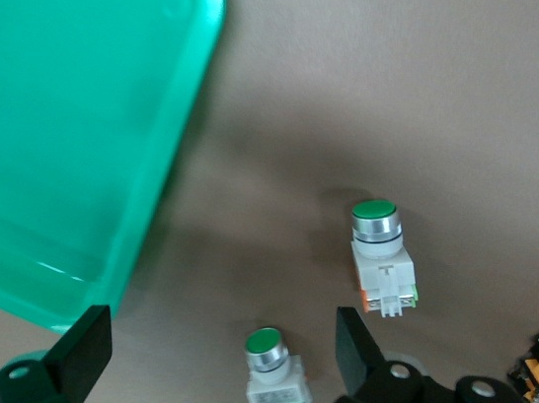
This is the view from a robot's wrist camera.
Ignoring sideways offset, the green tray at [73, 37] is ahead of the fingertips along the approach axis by 3 inches.
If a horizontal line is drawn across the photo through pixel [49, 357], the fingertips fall above it.
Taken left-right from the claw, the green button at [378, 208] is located 3 inches right.
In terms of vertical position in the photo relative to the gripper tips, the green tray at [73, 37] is further up.
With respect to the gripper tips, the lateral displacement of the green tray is 4 inches left.
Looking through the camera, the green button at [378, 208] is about 9 inches away.
